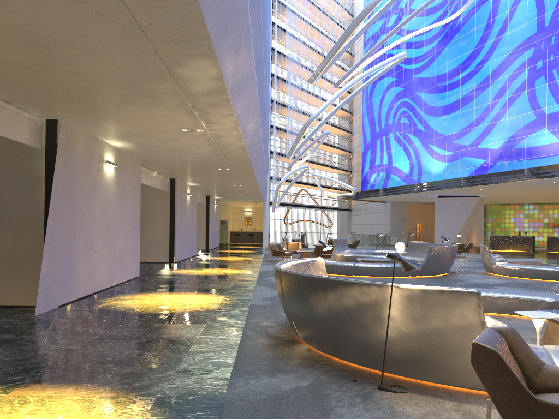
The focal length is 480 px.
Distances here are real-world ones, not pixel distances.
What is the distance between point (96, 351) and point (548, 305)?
701 cm

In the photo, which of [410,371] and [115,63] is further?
[115,63]

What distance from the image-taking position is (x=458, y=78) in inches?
1285

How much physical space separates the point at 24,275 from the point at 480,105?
29.1 m

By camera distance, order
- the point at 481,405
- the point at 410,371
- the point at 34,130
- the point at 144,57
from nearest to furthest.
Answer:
1. the point at 481,405
2. the point at 410,371
3. the point at 144,57
4. the point at 34,130

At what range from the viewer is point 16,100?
7562 millimetres

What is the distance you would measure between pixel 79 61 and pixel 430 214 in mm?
52619

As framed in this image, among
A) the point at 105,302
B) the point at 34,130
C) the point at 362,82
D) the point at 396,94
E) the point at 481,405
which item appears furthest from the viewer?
the point at 362,82

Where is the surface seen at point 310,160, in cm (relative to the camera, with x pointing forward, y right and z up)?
(5504, 351, 744)

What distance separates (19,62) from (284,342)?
475 centimetres

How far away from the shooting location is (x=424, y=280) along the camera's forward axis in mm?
14145

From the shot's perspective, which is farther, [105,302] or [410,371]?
[105,302]

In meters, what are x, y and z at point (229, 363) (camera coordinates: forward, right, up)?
(5.40, -0.56, -1.53)

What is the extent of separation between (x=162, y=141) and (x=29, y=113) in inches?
129

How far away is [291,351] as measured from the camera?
589cm

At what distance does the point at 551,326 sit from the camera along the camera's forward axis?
21.4 ft

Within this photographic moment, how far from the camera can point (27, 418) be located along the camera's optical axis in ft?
12.4

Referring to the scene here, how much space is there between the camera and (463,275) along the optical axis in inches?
630

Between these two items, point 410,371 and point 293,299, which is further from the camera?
point 293,299

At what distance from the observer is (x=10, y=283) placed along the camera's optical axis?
8851mm

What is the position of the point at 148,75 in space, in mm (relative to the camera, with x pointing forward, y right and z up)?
(6226, -1690, 1944)

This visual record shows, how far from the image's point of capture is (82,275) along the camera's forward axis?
392 inches

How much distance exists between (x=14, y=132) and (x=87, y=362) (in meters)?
4.57
